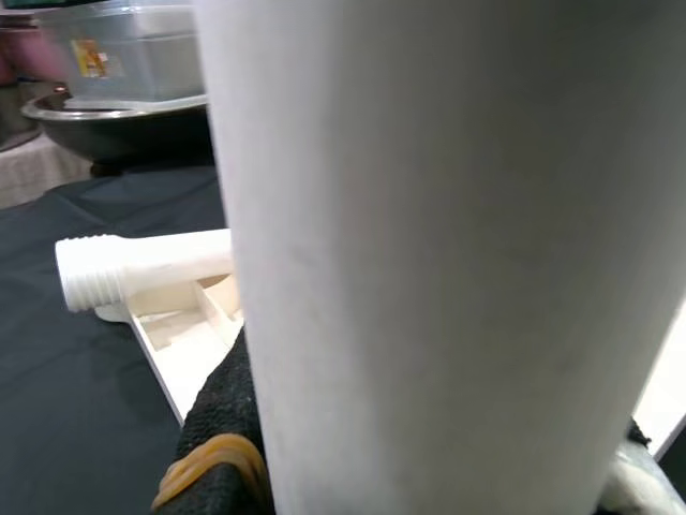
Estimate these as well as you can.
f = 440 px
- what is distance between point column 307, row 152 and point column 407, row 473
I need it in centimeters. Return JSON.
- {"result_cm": 4.4}
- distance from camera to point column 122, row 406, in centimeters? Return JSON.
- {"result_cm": 23.1}
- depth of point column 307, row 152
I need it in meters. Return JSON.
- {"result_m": 0.045}
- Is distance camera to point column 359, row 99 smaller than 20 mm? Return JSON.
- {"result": false}
